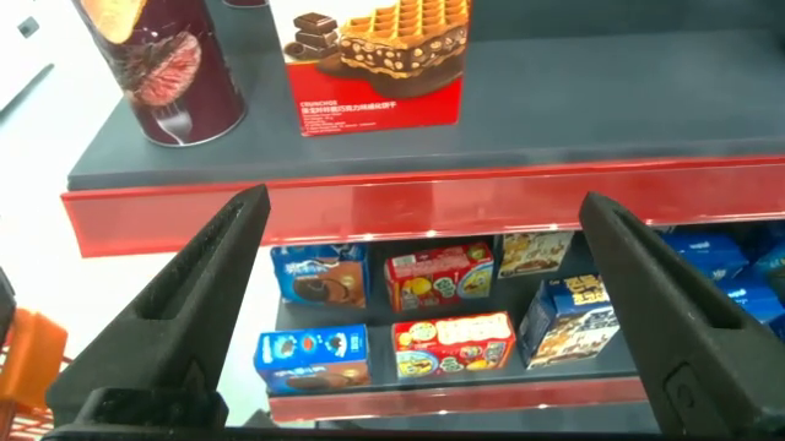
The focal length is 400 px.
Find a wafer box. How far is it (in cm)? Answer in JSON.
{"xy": [374, 50], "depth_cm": 20.7}
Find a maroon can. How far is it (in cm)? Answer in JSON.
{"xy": [153, 34], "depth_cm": 19.6}
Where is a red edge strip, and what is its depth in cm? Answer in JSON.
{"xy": [608, 391], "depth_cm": 53.9}
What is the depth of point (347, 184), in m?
0.227
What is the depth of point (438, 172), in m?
0.229
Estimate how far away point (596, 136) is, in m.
0.235
